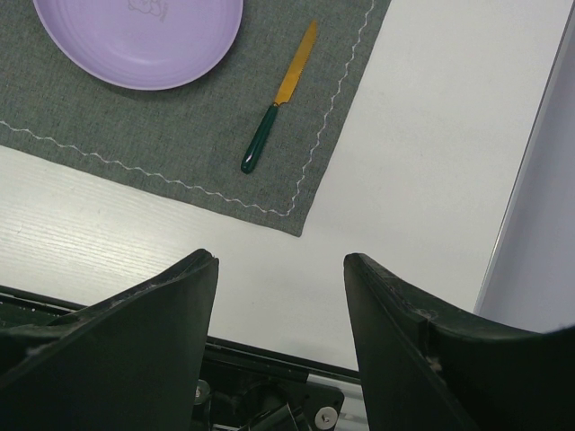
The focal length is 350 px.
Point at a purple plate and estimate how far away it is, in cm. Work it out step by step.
Position in the image: (135, 44)
Opposite edges: (57, 45), (230, 45)
Size in pixels = 230 - 57 = 173 px
Physical size ≈ 16.5 cm
Distance = focal length × physical size / size in pixels = 350 × 16.5 / 173 = 33.4 cm
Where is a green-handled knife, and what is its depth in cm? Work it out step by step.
Position in the image: (298, 63)
Opposite edges: (244, 172), (316, 28)
Size in pixels = √((316 - 244)² + (172 - 28)²) = 161 px
Physical size ≈ 19.1 cm
Distance = focal length × physical size / size in pixels = 350 × 19.1 / 161 = 41.5 cm
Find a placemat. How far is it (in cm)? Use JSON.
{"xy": [174, 144], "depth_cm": 38.5}
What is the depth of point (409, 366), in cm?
7.4
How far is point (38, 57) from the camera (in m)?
0.352
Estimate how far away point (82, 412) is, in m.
0.058
